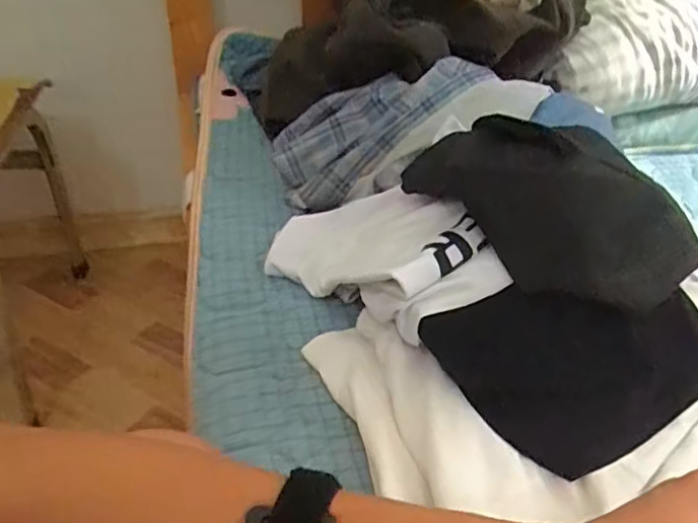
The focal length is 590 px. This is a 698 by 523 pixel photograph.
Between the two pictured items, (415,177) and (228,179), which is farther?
(228,179)

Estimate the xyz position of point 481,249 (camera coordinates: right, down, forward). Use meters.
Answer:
(0.108, -0.010, 0.477)

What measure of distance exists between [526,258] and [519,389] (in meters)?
0.105

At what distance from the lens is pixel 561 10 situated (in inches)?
27.97

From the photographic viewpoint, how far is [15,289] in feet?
3.625

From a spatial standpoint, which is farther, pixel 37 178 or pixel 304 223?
pixel 37 178

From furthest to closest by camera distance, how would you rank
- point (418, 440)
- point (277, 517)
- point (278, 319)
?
point (278, 319), point (418, 440), point (277, 517)

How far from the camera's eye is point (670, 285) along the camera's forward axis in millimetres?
448

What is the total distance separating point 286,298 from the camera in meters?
0.586

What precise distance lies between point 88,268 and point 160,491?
0.994 meters

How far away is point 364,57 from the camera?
68.0 cm

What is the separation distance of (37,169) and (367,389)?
744 mm

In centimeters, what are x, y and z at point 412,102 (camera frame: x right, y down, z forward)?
(7.1, -17.6, 65.0)

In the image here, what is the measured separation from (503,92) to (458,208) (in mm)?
232

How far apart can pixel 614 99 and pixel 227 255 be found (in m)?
0.586

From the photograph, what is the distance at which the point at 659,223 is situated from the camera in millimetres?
456

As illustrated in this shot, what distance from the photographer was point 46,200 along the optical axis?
102.9cm

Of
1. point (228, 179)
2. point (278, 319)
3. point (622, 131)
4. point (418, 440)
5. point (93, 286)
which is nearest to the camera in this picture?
point (418, 440)

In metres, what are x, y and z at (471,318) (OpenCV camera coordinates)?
(0.097, 0.045, 0.461)

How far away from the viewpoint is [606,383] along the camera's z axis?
1.488 feet

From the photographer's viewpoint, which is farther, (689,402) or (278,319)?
(278,319)

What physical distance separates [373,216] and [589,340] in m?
0.254

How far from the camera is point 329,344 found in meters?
0.529
